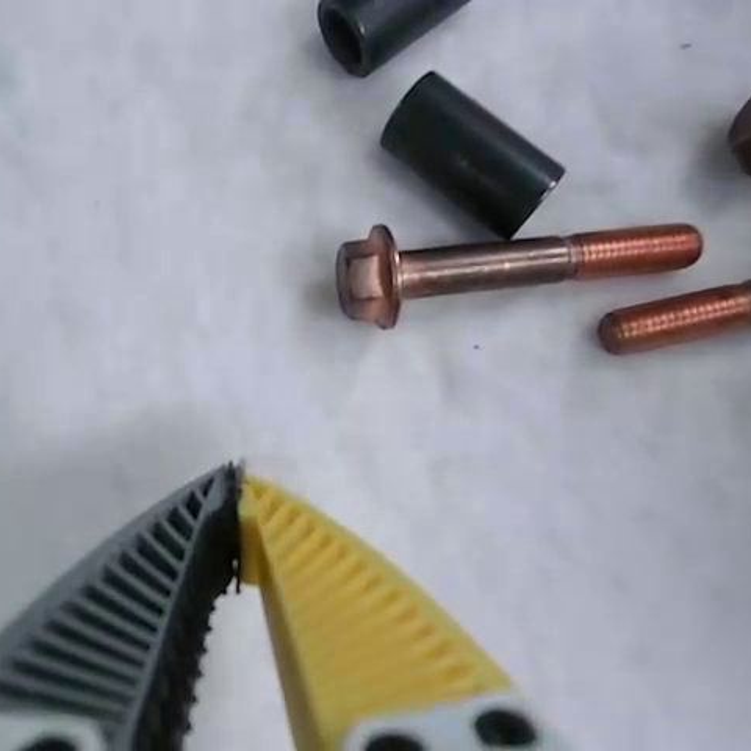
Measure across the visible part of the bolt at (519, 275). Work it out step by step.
Physical size ≈ 6.0 cm
Edges: (337, 277), (628, 275)
Size in pixels = √((628 - 337)² + (277 - 275)²) = 291 px
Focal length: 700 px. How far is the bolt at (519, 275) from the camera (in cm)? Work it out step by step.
Depth = focal length × physical size / size in pixels = 700 × 6.0 / 291 = 14.4 cm
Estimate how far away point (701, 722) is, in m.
0.14
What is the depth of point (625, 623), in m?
0.14
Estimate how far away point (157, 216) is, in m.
0.15
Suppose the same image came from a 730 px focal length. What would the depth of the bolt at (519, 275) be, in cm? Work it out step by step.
Depth = focal length × physical size / size in pixels = 730 × 6.0 / 291 = 15.1 cm
